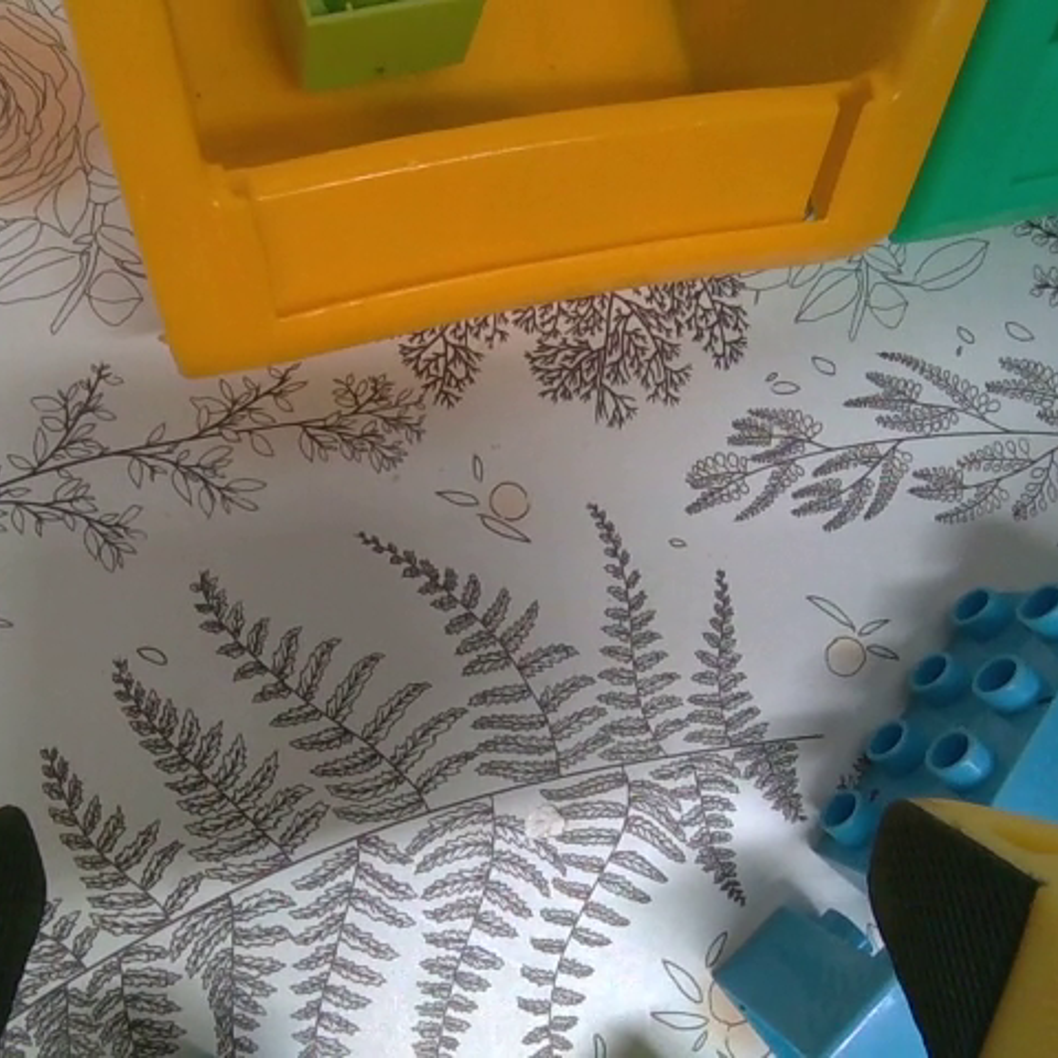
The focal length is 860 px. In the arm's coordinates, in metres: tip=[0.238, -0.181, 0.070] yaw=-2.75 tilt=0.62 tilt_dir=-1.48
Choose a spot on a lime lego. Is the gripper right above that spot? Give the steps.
Lime lego: pixel (375, 36)
Going straight down, the gripper lands at: (385, 771)
Offset right in the image ≈ -0.003 m
Offset up in the image ≈ 0.121 m
Image right, in the arm's axes = (cos(yaw), sin(yaw)) = (cos(-2.75), sin(-2.75)) = (-0.924, -0.382)
Image up, in the arm's axes = (-sin(yaw), cos(yaw)) = (0.382, -0.924)
Move = offset right · image right + offset up · image up = -0.003 · (-0.924, -0.382) + 0.121 · (0.382, -0.924) = (0.049, -0.111) m
Goal = tip + move = (0.238, -0.181) + (0.049, -0.111) = (0.287, -0.292) m
Distance to move = √(0.049² + (-0.111)²) = 0.121 m
Lined up (within 0.02 m)? 0.121 ≥ 0.02, so no
